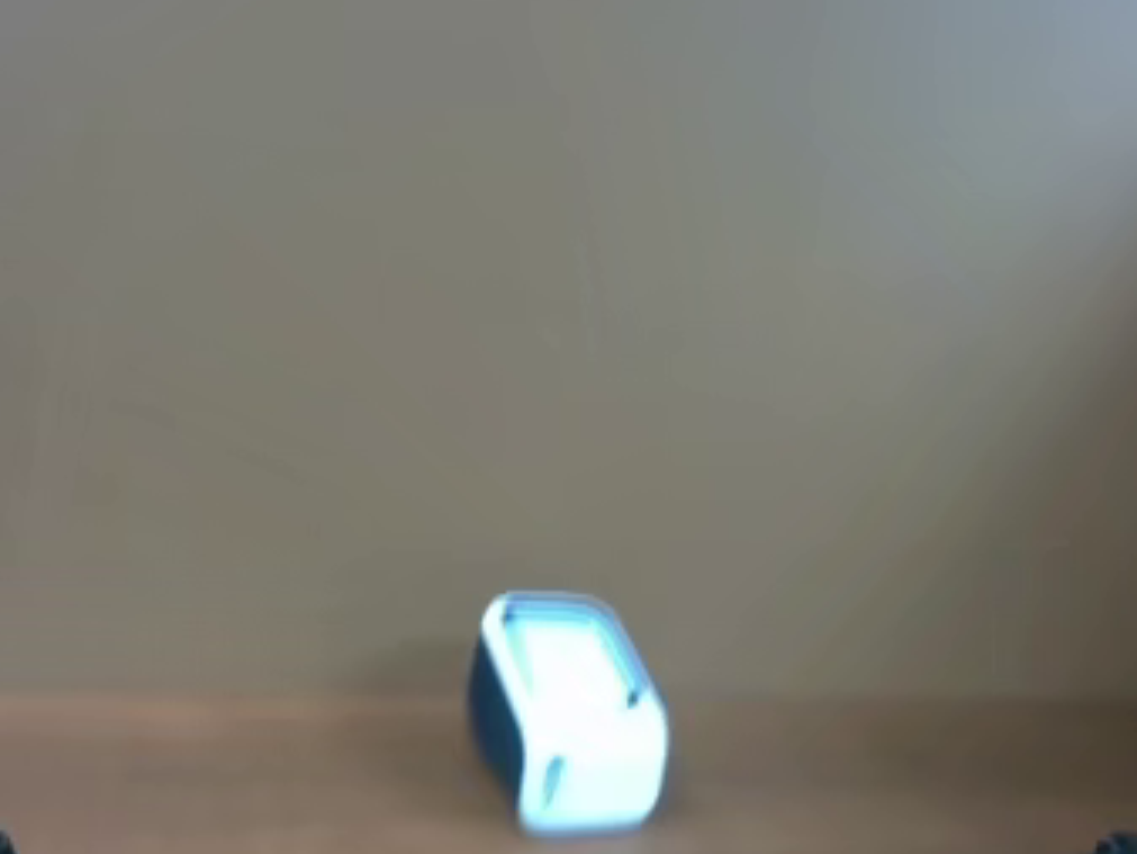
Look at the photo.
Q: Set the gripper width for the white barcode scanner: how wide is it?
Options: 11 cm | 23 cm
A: 11 cm
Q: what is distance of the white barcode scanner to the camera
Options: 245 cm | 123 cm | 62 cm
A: 62 cm
